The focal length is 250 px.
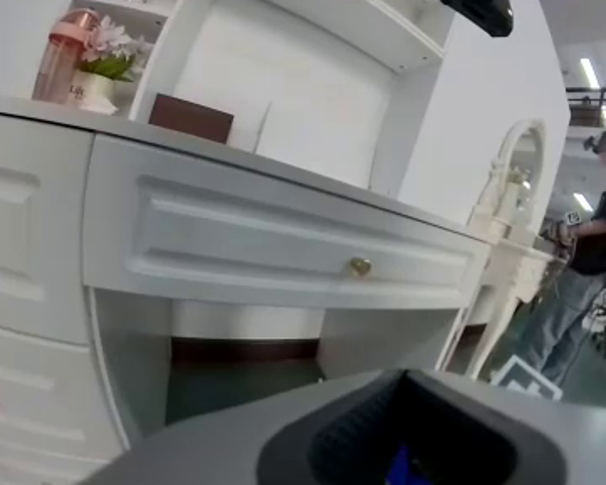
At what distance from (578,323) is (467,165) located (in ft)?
3.223

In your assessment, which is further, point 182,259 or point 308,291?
point 308,291

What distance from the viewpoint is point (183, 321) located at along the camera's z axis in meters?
0.928

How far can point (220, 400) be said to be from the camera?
0.826m

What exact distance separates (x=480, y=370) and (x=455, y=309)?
1.084 m

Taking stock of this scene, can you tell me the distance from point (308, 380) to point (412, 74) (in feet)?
4.106

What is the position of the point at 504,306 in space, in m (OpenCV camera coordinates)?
(0.816, 0.282, 0.802)

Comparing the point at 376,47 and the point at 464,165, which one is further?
the point at 464,165

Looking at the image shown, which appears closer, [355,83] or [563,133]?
[355,83]

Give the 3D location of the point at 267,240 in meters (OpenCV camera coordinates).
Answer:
(-0.038, -0.002, 0.287)

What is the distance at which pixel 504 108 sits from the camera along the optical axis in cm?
100.5

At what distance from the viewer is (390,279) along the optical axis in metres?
0.352

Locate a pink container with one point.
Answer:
(71,54)

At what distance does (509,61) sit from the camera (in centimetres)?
91.3

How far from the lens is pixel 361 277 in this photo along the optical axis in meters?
0.336

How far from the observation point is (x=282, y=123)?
806 millimetres

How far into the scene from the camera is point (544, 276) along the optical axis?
808 mm

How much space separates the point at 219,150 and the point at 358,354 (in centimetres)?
76.4
